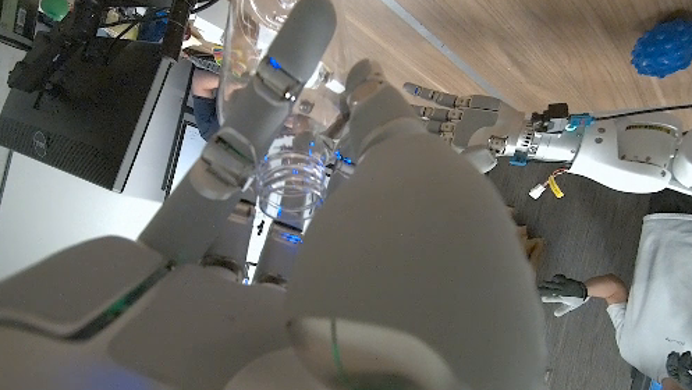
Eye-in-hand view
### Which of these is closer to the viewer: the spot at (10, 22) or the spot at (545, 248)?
the spot at (10, 22)

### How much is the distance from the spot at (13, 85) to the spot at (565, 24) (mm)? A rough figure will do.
1142 mm

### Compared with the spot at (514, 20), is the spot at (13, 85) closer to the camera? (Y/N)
N

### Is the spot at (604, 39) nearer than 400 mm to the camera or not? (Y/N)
N

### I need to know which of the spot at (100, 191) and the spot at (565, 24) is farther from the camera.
the spot at (100, 191)

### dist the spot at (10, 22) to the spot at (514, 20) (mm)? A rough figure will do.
1143 mm

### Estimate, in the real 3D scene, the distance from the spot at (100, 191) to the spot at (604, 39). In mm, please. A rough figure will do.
2436 mm

